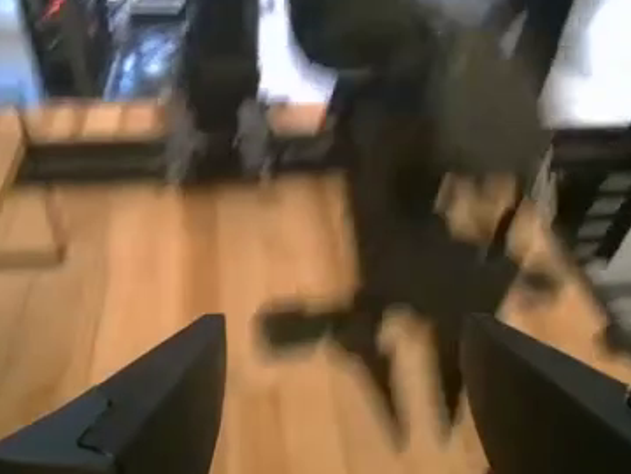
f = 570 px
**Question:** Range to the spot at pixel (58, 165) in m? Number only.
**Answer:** 0.656

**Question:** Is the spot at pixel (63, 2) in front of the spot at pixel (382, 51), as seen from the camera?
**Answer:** No.

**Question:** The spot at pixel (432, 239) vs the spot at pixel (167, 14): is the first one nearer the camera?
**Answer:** Yes.

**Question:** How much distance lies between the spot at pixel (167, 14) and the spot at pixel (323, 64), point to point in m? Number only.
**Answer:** 2.472

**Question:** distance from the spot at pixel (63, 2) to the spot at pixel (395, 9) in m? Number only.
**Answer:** 1.722

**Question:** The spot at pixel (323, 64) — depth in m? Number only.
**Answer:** 0.299

